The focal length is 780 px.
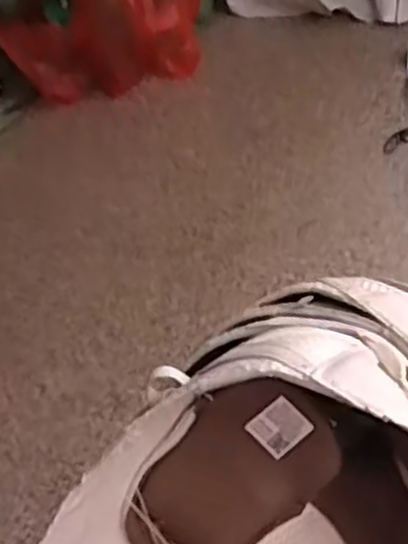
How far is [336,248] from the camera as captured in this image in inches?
47.68

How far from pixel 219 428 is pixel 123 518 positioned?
6.4 cm

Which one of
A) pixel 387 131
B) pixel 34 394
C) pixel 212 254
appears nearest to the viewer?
pixel 34 394

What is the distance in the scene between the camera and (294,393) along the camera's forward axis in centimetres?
38.5

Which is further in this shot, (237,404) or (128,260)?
(128,260)

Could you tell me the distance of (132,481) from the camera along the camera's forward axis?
38.1 cm

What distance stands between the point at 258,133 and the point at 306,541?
1149 mm

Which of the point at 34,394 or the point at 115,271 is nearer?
the point at 34,394

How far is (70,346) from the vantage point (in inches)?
45.23

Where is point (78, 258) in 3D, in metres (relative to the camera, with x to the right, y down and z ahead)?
(-0.203, -0.021, 1.304)

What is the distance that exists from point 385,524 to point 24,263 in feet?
3.335

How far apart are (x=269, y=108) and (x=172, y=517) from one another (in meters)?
1.249

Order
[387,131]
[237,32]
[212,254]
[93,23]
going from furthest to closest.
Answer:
[237,32], [93,23], [387,131], [212,254]

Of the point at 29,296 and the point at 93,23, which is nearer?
the point at 29,296

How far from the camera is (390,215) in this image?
1.238 meters

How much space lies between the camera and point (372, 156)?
135.7 cm

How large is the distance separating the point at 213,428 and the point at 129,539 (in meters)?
0.069

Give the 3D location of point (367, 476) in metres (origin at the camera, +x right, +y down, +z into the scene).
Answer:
(0.087, 0.109, 0.408)

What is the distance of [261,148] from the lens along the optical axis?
144.2cm

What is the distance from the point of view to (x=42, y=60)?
1.599 meters

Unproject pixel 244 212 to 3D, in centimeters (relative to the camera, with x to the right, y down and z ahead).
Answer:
(6.8, -9.7, 130.6)

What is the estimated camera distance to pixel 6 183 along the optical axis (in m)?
1.502

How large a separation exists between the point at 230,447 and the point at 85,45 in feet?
4.443
